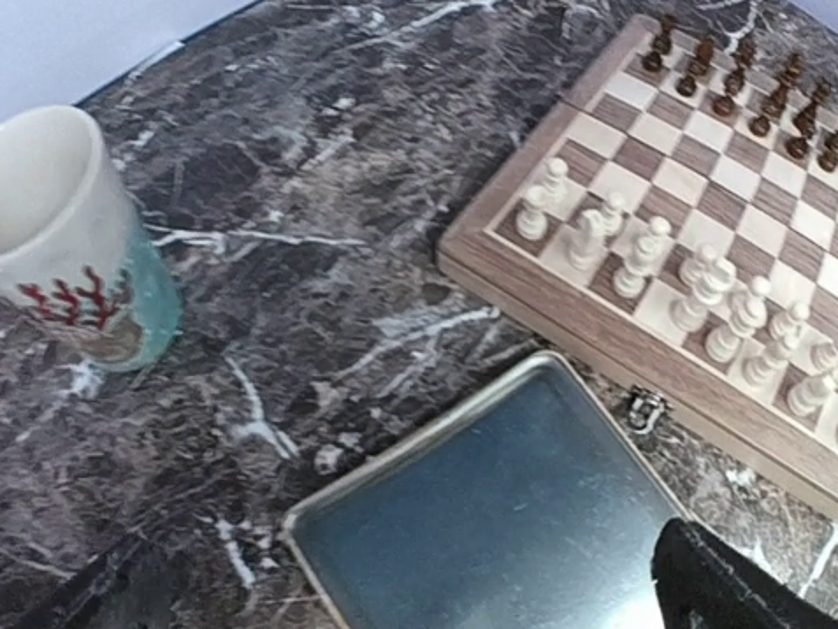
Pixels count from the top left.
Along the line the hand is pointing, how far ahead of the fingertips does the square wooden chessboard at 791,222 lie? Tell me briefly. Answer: About 24.6 cm along the axis.
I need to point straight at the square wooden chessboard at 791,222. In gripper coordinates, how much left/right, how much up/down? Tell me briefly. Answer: It's 24.5 cm right and 2.9 cm down.
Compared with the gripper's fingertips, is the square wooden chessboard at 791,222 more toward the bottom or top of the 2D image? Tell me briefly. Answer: The square wooden chessboard at 791,222 is closer to the top edge than the gripper's fingertips.
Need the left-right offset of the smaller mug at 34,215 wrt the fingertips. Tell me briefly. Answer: About 20.4 cm left.
